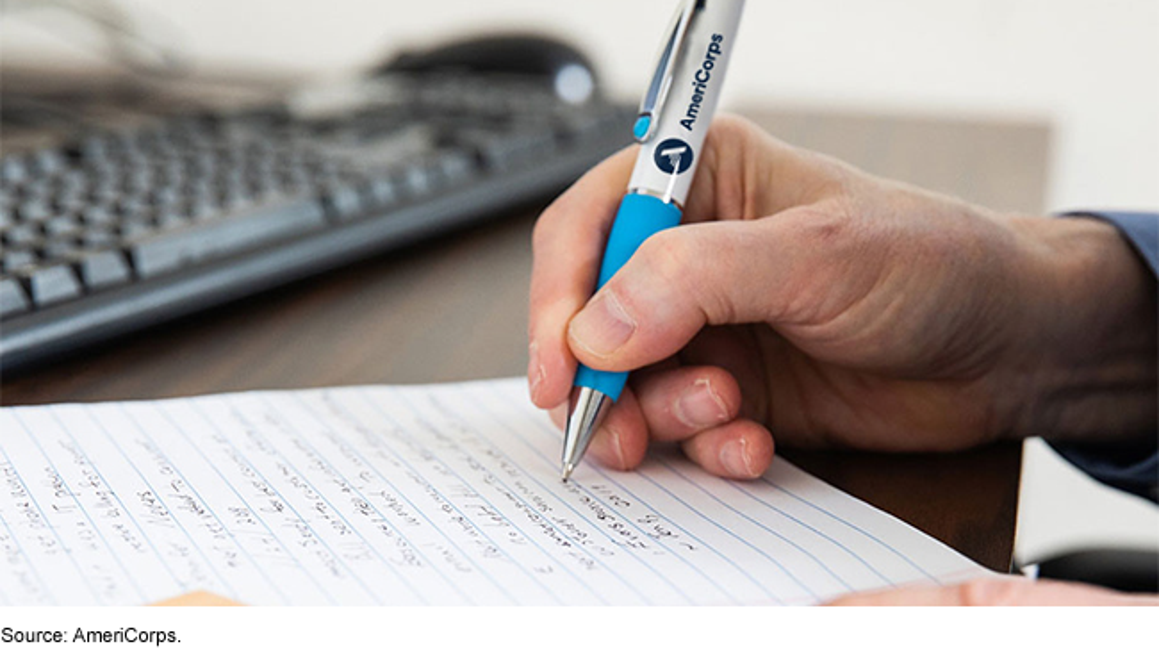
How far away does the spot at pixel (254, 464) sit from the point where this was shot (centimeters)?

41.0 cm

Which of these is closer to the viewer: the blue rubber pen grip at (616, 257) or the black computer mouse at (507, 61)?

the blue rubber pen grip

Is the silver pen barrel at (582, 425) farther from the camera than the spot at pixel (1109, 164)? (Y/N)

N

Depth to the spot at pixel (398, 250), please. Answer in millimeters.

565 mm

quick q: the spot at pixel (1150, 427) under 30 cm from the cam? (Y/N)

N

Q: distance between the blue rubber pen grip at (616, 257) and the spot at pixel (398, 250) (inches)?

5.8 in

